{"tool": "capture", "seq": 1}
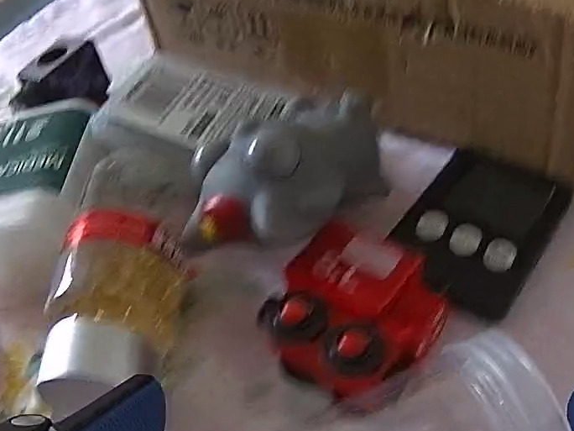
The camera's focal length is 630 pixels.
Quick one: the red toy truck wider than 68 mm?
No.
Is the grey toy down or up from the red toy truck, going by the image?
Up.
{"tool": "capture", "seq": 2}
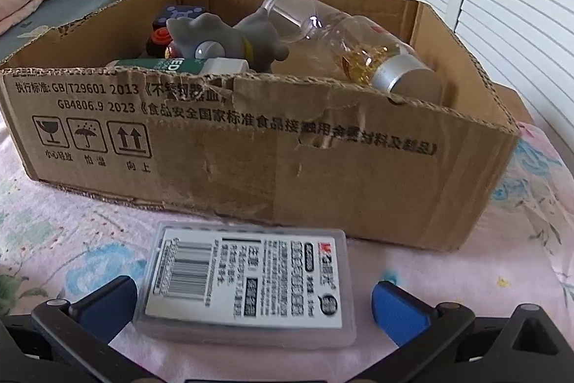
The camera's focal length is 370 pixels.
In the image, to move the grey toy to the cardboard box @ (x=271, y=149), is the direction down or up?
Down.
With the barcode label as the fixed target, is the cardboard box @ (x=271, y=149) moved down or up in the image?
Down.
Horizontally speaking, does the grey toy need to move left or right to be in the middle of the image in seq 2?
Right.
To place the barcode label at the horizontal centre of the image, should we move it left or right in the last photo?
Right.
